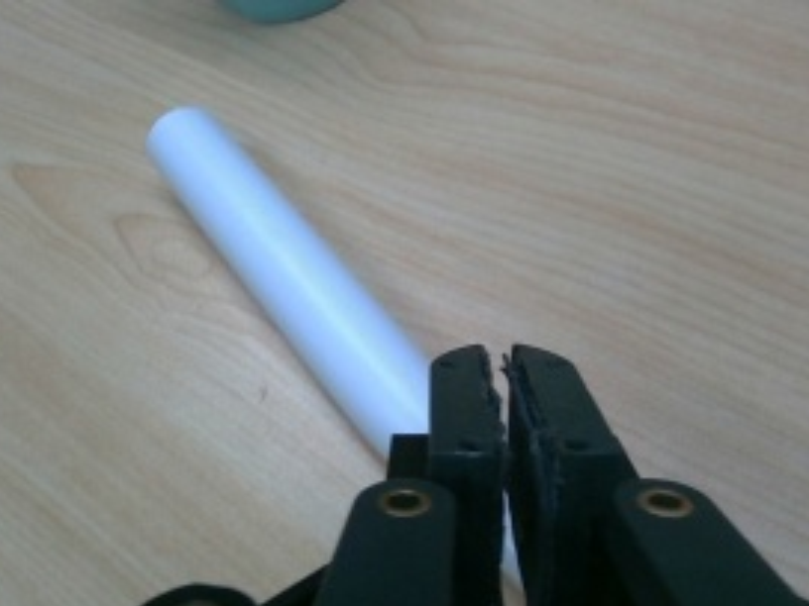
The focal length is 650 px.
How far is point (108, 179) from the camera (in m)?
0.226
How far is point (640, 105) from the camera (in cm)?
21.0
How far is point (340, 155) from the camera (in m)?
0.216
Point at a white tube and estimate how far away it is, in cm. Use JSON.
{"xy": [289, 280], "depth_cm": 17.2}
